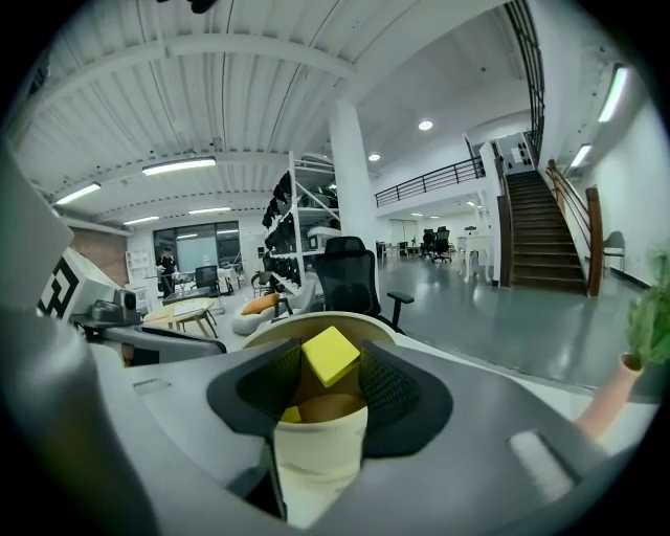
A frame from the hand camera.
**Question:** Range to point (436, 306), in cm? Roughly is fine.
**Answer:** about 167 centimetres

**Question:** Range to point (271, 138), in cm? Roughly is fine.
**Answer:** about 202 centimetres

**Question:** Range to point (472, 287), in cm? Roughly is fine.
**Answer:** about 189 centimetres

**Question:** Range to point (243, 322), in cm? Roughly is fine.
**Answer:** about 187 centimetres

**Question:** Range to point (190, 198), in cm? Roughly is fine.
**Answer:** about 326 centimetres

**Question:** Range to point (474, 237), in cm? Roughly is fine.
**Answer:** about 189 centimetres

